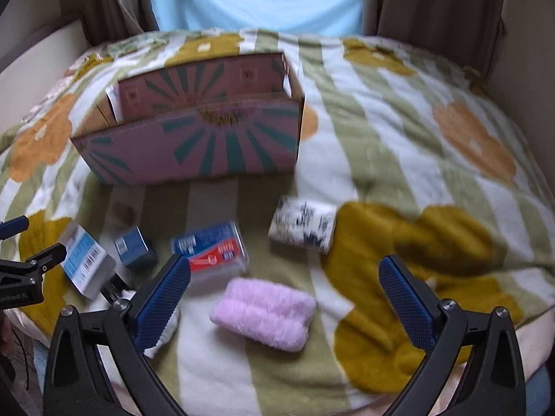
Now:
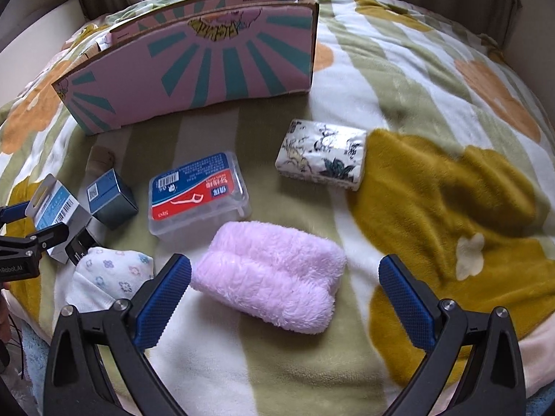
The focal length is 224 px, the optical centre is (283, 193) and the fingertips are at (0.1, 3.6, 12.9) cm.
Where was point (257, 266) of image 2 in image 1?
[257, 309]
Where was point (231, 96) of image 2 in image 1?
[232, 170]
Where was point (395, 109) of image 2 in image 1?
[365, 180]
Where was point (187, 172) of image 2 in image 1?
[201, 237]
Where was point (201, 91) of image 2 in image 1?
[206, 165]
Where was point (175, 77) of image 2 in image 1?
[185, 152]
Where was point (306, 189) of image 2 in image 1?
[291, 251]
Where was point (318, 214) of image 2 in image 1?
[298, 270]
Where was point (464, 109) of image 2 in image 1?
[430, 169]
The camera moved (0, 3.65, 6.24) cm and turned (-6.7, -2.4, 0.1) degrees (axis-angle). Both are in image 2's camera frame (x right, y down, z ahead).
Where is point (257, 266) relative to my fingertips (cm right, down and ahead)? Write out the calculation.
Same point in image 1: (257, 309)
Lens distortion: too large to triangulate
Depth by eye: about 10.7 cm
Right of the camera = (x - centre x) * depth / focal length = (257 - 283) * 10.7 / 224 = -1.2 cm
Down from the camera = (y - centre y) * depth / focal length = (266 - 193) * 10.7 / 224 = 3.5 cm
From the fingertips = (right, down, depth) - fingertips = (-1.2, 3.5, 10.7) - (0.1, 3.6, 12.9) = (-1.3, -0.1, -2.2) cm
Between the fingers? yes
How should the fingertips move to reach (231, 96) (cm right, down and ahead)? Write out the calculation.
Same point in image 1: (232, 170)
Lens distortion: too large to triangulate
Depth by eye: about 20.6 cm
Right of the camera: about -5.2 cm
Down from the camera: about -9.8 cm
From the fingertips = (right, down, depth) - fingertips = (-5.2, -9.8, 20.6) - (0.1, 3.6, 12.9) = (-5.3, -13.4, 7.7) cm
Between the fingers? no
